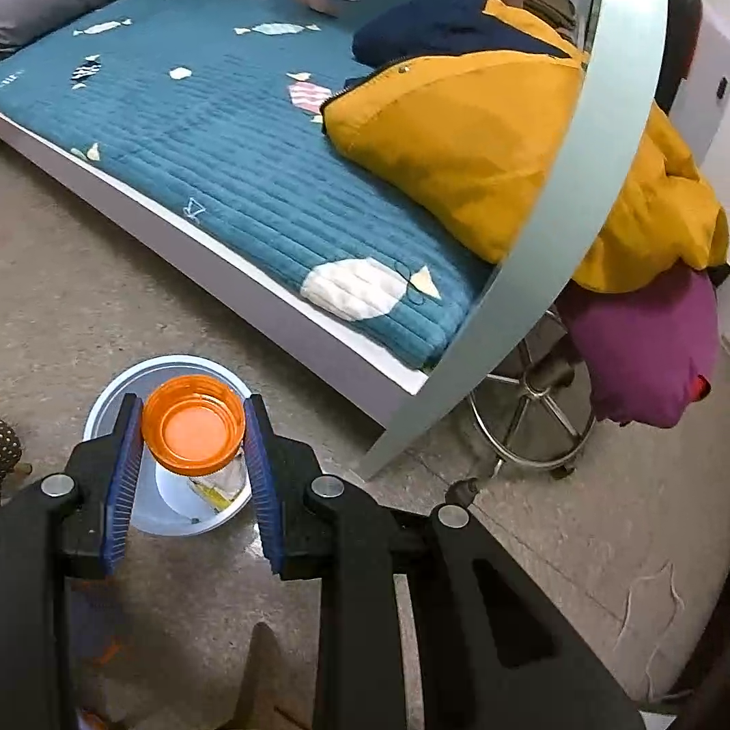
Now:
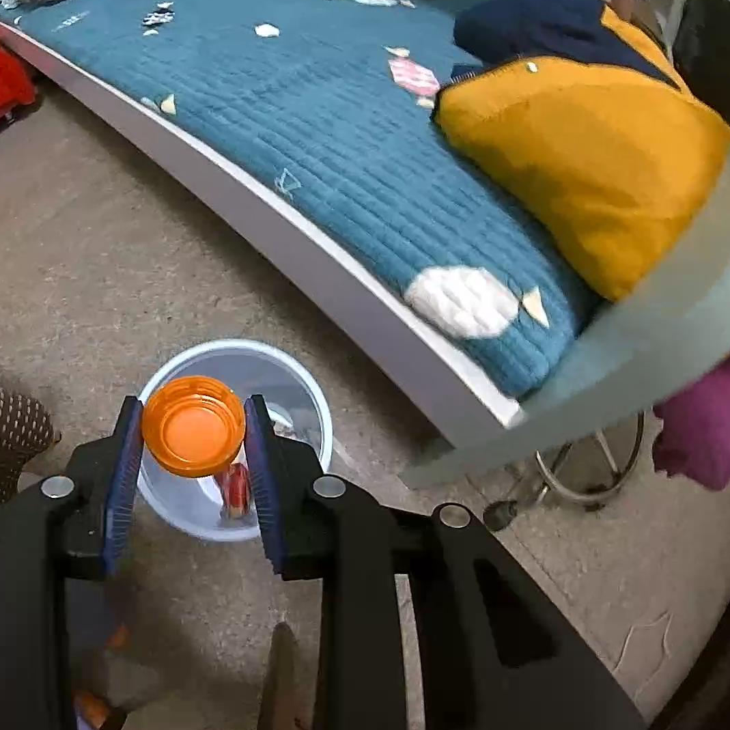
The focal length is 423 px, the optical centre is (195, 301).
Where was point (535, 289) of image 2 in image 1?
[423, 268]
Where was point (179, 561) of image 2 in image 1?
[156, 573]
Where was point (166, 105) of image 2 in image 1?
[91, 153]
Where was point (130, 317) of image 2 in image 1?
[85, 352]
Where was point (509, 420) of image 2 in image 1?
[417, 388]
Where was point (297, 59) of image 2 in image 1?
[206, 97]
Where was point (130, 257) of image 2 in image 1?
[81, 297]
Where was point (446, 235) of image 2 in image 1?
[334, 234]
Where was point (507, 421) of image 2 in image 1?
[415, 389]
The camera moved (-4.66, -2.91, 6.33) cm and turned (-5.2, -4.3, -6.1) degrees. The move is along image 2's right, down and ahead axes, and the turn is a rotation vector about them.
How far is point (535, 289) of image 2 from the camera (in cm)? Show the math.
In image 1: (423, 268)
Lens distortion: too large to triangulate
Estimated depth ~ 28.1 cm
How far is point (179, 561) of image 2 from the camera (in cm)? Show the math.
In image 1: (156, 573)
Lens distortion: too large to triangulate
Estimated depth ~ 64.2 cm
